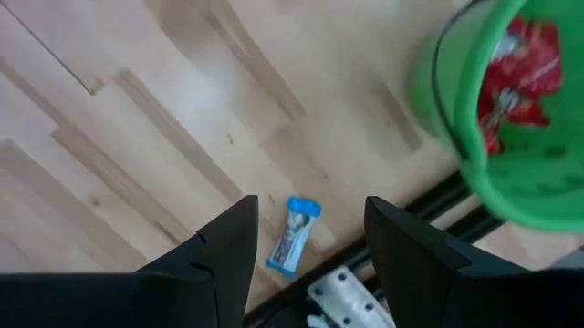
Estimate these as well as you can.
- camera-to-point at column 402, row 221 distance: 3.3 inches
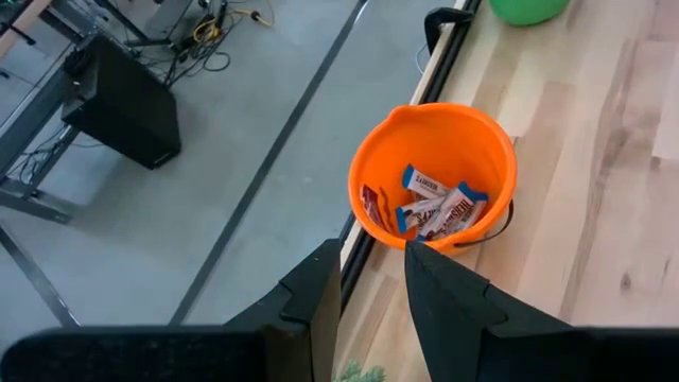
- camera-to-point at column 132, row 296 distance: 72.3 inches
